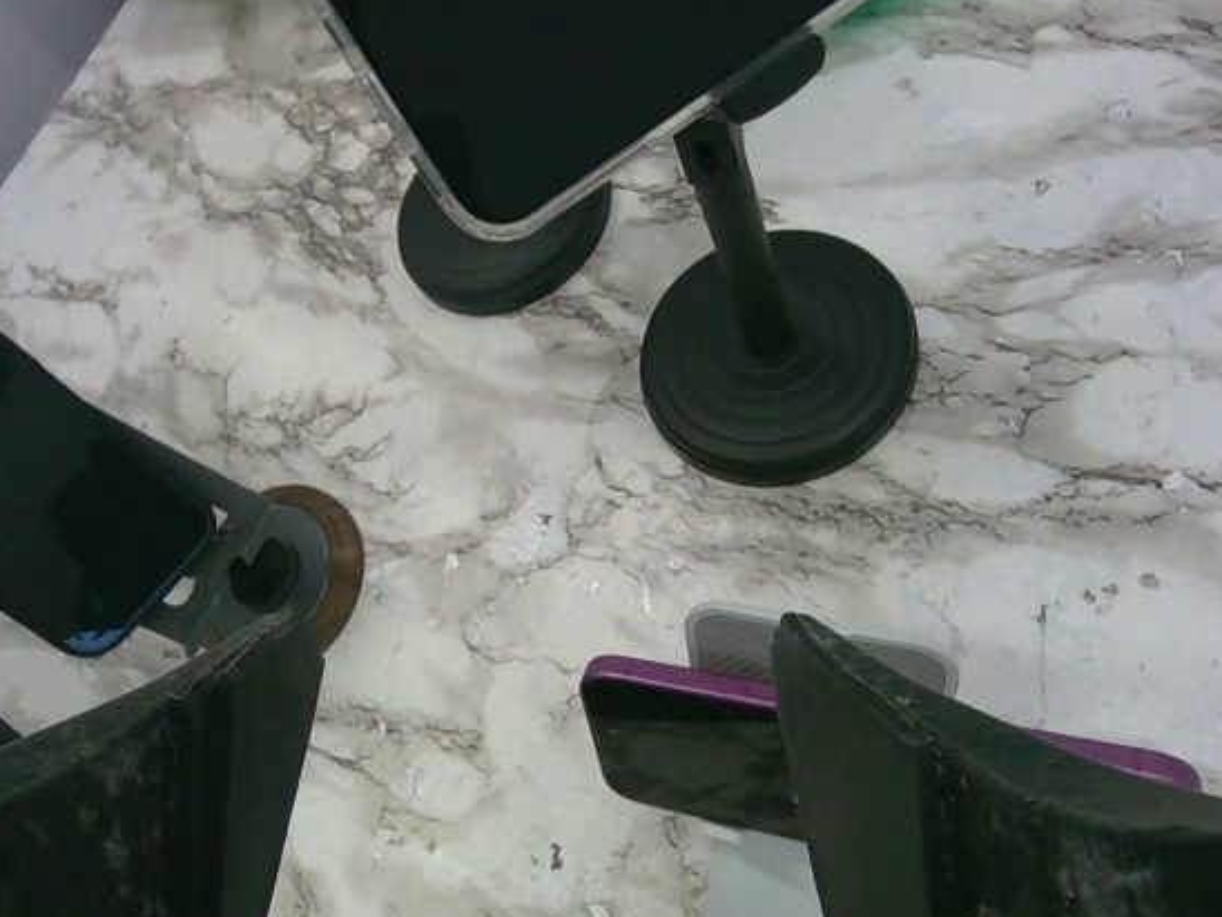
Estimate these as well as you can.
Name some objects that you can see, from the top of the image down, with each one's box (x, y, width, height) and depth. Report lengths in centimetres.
1. black round-base stand: [640, 103, 279, 383], 34.7 cm
2. black round-base stand: [397, 176, 214, 141], 41.9 cm
3. black phone holder: [125, 426, 238, 225], 40.7 cm
4. purple smartphone: [580, 656, 622, 185], 24.0 cm

